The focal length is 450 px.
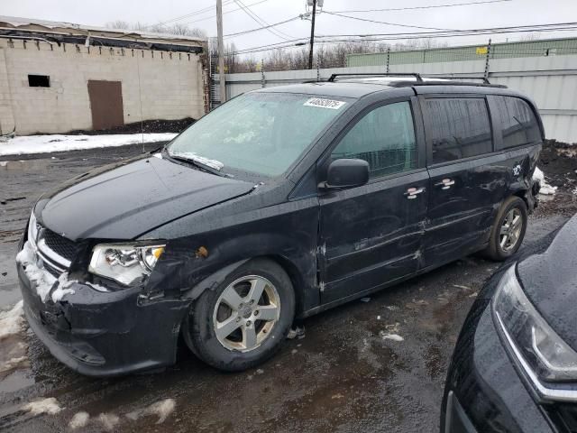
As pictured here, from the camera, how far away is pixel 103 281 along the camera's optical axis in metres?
2.43

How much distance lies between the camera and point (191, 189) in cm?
283

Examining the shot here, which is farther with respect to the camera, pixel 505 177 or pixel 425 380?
pixel 505 177

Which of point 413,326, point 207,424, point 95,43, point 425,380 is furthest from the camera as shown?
point 95,43

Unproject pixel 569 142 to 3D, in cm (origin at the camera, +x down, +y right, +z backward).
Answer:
(-179, 683, -1099)

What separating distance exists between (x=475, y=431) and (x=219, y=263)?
1.56 meters

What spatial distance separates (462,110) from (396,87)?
88 cm

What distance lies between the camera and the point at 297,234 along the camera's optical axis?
9.73ft

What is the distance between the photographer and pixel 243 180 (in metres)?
2.99

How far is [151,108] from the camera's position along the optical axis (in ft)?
69.5

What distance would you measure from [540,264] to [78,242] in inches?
90.9

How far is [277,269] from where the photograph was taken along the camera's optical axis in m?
2.94

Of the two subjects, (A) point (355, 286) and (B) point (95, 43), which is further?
(B) point (95, 43)

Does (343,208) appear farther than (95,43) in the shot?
No

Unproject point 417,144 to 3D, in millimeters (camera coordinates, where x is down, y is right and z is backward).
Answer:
(-586, 1057, -3691)

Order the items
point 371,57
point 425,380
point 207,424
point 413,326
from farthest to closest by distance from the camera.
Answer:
point 371,57 → point 413,326 → point 425,380 → point 207,424

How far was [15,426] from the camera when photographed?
8.03ft

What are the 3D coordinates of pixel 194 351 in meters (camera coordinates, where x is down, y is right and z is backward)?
(0.81, -0.57, -2.73)

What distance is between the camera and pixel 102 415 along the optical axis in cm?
254

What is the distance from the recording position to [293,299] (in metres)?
3.08

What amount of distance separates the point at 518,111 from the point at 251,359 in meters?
3.92

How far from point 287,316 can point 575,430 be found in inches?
74.6

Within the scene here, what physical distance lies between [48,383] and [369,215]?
2.39 metres
